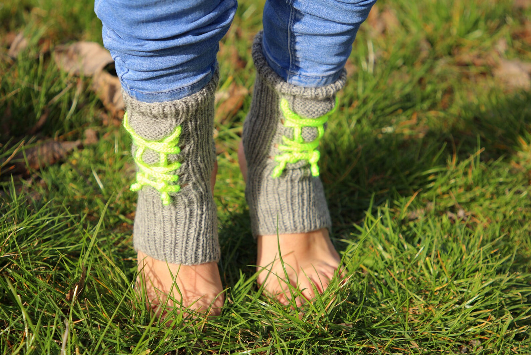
narrower than 4 cm, the gray knitted yoga sock near <262, 149>? -> No.
Farther one, the gray knitted yoga sock near <262, 149> or the neon green lace near <162, 167>? -> The gray knitted yoga sock.
How far is the gray knitted yoga sock near <262, 149> from the fallen leaf near <43, 154>? -> 31.8 cm.
Along its longest axis, how long is the gray knitted yoga sock near <262, 149>? -> 23.1 cm.
